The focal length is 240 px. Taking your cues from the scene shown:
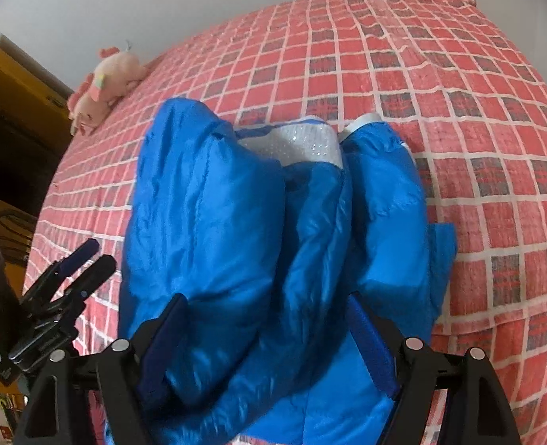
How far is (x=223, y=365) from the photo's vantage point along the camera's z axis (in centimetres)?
9.9

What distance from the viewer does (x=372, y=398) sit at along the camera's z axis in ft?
0.34

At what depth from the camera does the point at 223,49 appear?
0.44m

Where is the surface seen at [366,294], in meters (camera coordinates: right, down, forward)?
(0.052, 0.040, 0.124)

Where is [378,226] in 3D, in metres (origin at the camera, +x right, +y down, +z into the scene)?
(0.064, 0.002, 0.138)

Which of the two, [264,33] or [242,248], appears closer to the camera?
[242,248]

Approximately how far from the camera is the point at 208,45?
49.4cm

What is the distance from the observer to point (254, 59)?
37.3 centimetres

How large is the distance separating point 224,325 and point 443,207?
8.11 inches

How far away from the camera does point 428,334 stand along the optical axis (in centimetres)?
11.1

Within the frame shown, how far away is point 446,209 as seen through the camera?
0.18 meters

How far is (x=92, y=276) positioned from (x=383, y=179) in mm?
222

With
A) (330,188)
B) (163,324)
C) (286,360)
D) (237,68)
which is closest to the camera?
(163,324)

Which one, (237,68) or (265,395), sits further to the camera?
(237,68)

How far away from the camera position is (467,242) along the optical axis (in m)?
0.17

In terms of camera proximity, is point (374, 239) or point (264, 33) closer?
point (374, 239)

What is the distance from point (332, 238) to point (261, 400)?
93 mm

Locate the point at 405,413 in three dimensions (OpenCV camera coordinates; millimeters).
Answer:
(35, 49, 41)

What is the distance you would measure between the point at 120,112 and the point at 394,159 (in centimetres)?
70.9

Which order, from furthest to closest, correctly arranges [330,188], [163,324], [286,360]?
[330,188]
[286,360]
[163,324]

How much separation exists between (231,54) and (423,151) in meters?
0.42

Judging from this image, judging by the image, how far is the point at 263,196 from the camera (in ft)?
0.39

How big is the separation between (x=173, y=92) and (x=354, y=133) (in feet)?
1.44
